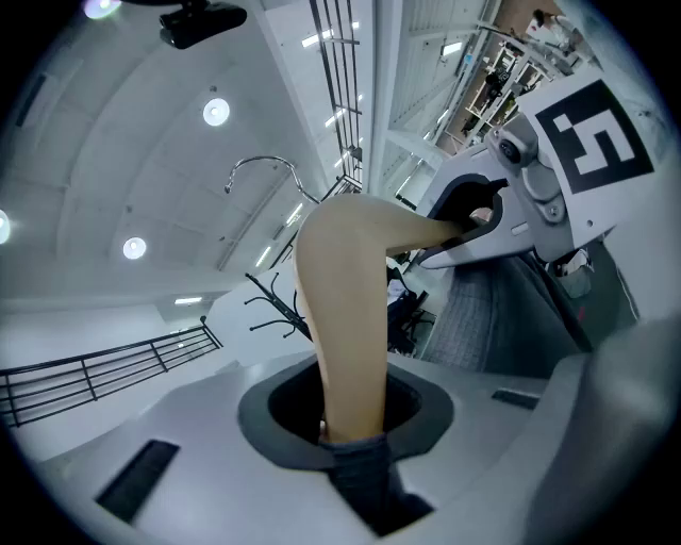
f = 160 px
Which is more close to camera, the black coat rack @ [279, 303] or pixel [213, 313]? black coat rack @ [279, 303]
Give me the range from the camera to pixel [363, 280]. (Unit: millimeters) 82
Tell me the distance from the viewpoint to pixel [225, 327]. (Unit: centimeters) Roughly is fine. 321
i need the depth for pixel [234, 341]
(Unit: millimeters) 3147
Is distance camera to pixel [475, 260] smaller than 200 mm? Yes.
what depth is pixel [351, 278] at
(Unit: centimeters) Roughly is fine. 8
